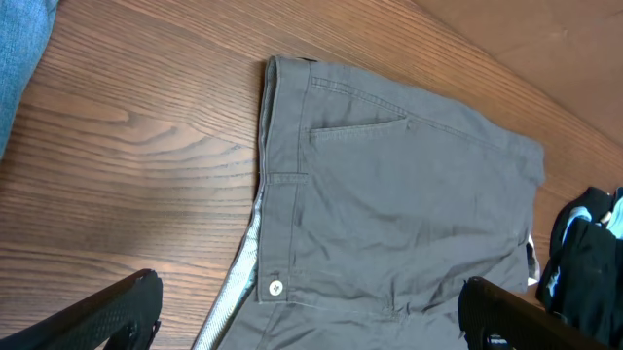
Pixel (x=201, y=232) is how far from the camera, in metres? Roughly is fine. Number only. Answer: 0.31
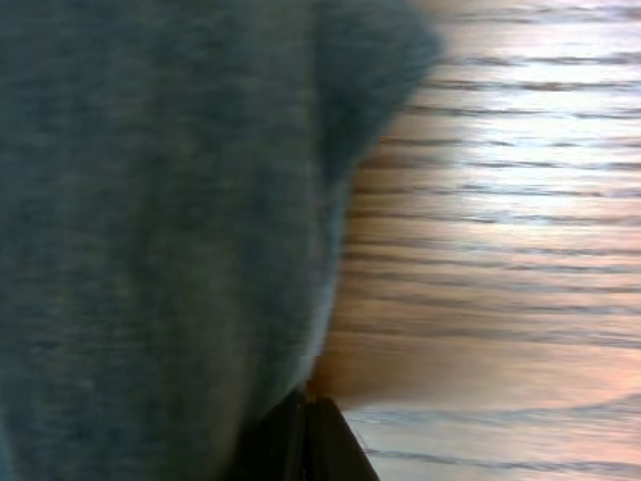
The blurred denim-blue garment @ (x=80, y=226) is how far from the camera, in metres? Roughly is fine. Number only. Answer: 0.09
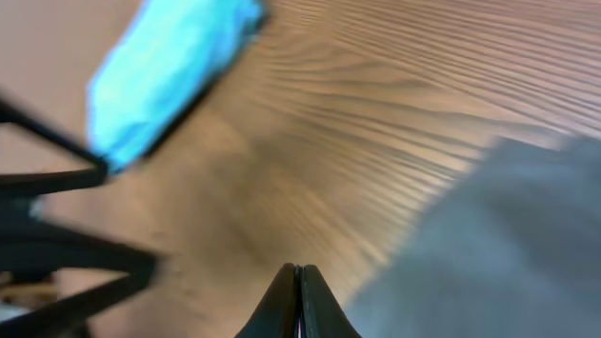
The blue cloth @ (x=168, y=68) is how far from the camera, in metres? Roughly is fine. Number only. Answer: 0.39
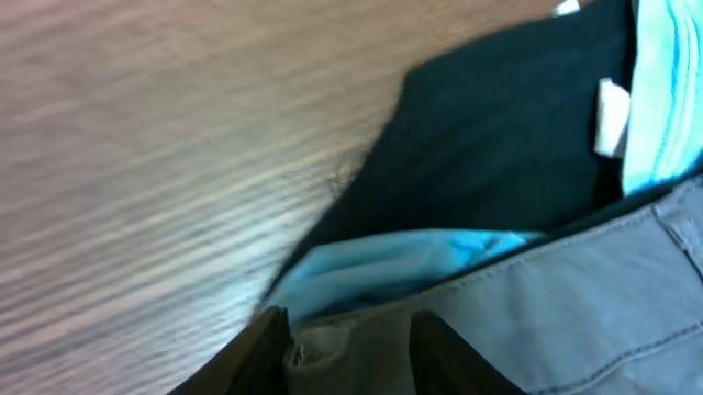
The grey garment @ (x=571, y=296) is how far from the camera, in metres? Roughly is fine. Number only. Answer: 0.12
